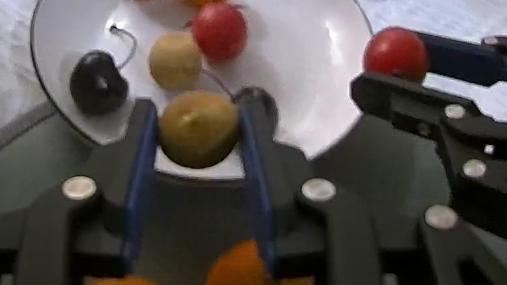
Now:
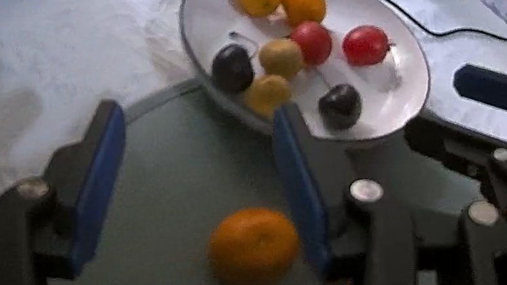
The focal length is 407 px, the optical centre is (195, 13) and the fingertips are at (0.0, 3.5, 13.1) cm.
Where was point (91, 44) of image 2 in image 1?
out of view
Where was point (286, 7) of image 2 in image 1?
out of view
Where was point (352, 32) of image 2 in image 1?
[266, 5]
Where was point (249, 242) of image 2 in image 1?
out of view
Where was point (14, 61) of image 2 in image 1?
out of view
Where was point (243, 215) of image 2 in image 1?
out of view
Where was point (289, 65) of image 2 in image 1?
[184, 68]
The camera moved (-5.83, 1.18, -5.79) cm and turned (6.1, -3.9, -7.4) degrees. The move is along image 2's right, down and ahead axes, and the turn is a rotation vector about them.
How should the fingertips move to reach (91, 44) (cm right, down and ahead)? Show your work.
In image 1: out of view, so can't triangulate
Depth by eye: about 26.1 cm
Right of the camera: about -6.9 cm
Down from the camera: about 2.0 cm
From the fingertips = (right, down, depth) - fingertips = (-6.9, 2.0, 26.1) - (0.0, 3.5, 13.1) = (-6.9, -1.5, 13.0) cm
Between the fingers? no
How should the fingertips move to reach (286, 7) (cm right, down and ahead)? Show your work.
In image 1: out of view, so can't triangulate
Depth by eye: about 29.2 cm
Right of the camera: about 6.7 cm
Down from the camera: about -0.4 cm
From the fingertips = (right, down, depth) - fingertips = (6.7, -0.4, 29.2) - (0.0, 3.5, 13.1) = (6.7, -3.9, 16.1) cm
Between the fingers? no
